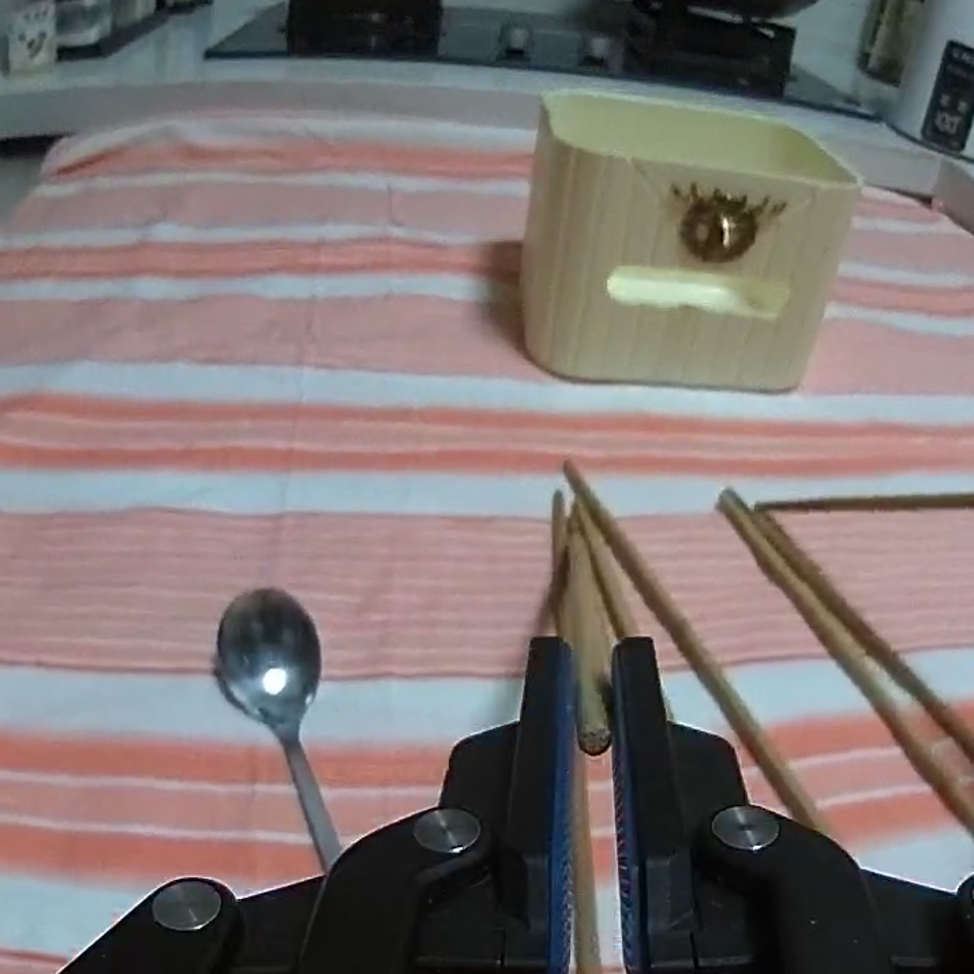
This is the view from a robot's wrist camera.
Pushing the beige holder @ (685, 238) from its left side in the image, would it travel toward the edge or the middle of the photo?
(1) the edge
(2) the middle
(1) the edge
Is the beige holder @ (685, 238) less or more of a hazard to an arm working on the right side of the view than to one on the left?
(1) more
(2) less
(1) more
